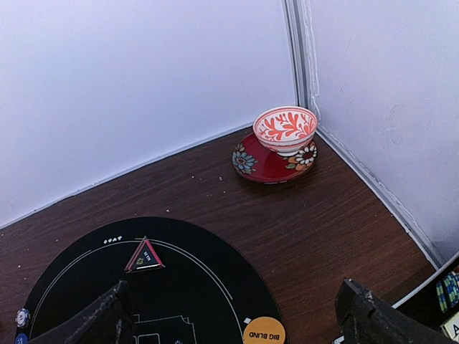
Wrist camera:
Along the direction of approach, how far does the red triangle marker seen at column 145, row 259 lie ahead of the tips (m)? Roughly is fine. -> 0.20 metres
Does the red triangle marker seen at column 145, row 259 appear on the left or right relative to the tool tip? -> left
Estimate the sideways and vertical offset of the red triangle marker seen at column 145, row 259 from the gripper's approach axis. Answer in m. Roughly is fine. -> left: 0.14 metres; down: 0.18 metres
